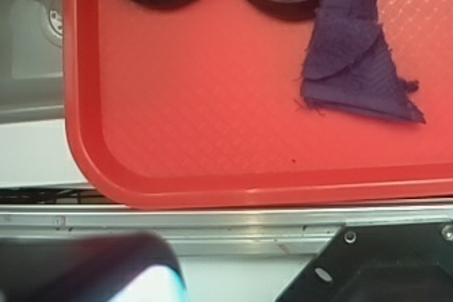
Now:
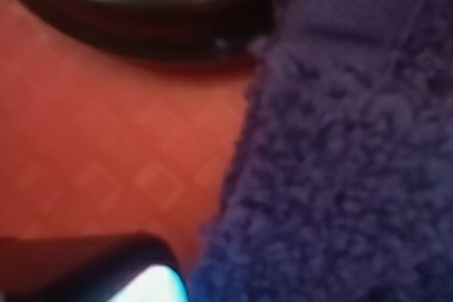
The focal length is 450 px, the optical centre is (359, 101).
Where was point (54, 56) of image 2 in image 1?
[254, 17]
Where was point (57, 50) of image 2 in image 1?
[255, 15]
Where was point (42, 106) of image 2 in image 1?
[252, 32]
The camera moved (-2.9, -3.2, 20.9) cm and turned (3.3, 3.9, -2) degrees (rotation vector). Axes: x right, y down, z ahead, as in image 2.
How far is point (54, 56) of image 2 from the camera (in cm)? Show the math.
Match in image 1: (254, 17)
Lens distortion: too large to triangulate
Depth ≈ 8.4 cm
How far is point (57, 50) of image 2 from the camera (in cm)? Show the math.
Match in image 1: (255, 15)
Lens distortion: too large to triangulate
Depth ≈ 8.4 cm
